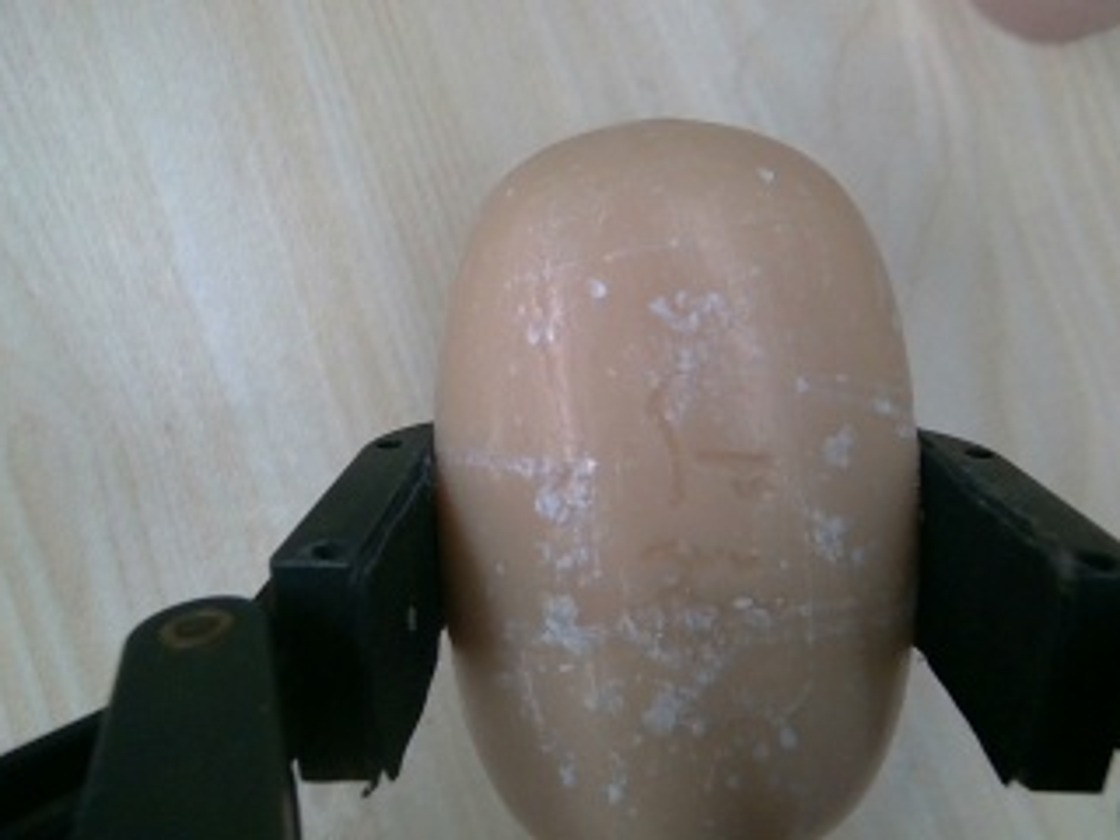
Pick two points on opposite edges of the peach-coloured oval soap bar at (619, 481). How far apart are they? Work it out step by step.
Real size ~ 4.8 cm
Opposite edges: (442, 481), (915, 481)
Size in pixels = 915 - 442 = 473 px
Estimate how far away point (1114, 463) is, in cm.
15.5
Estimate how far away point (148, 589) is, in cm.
13.9
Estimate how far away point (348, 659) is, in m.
0.064
